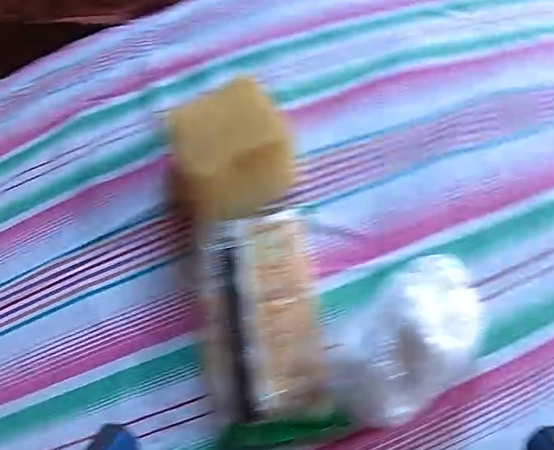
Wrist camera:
- is the camera less than 19cm away from pixel x=62, y=241
- no
- Need depth of the snack bar near x=273, y=319 from the camera.
- Somewhere near 20.1cm.
- Depth estimate for pixel x=521, y=400, please.
- I'd say 18.0cm.
- distance from the snack bar near x=273, y=319 to pixel x=21, y=91?
- Roughly 30.2cm.
- Find the distance between pixel x=284, y=30 and the camera.
- I'd say 33.7cm.
- how far away is pixel x=424, y=173 from pixel x=432, y=144
- I get 2.2cm.
